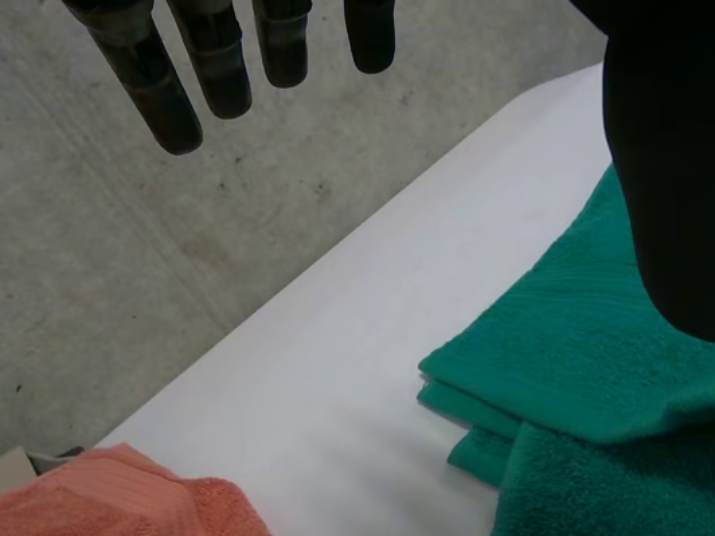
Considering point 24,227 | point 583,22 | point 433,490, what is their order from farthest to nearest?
point 583,22 > point 24,227 > point 433,490

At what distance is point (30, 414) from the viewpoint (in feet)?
1.88

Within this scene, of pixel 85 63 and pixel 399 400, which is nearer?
pixel 399 400

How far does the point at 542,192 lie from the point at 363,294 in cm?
19.3

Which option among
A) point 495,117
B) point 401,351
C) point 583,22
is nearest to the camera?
point 401,351

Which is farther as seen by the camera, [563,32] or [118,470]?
[563,32]

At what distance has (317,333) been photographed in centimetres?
49.5

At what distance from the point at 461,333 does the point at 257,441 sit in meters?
0.17

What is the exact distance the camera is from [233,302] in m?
0.68

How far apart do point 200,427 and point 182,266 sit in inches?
9.43

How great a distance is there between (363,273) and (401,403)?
0.850ft

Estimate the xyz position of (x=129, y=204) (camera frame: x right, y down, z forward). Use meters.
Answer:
(-0.260, -0.072, 0.618)

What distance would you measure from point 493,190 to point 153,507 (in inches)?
16.73

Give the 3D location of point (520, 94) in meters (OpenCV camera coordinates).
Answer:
(0.286, -0.304, 0.909)

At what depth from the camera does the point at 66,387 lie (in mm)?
588

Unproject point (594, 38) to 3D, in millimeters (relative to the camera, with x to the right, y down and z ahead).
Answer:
(477, -463, 1032)

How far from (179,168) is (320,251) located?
0.21 meters

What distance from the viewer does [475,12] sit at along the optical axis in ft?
2.87

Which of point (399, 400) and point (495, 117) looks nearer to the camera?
point (399, 400)

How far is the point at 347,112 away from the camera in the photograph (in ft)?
2.48

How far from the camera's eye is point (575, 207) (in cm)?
41.1

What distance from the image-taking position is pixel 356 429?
1.070 ft

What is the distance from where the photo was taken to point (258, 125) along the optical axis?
2.272ft
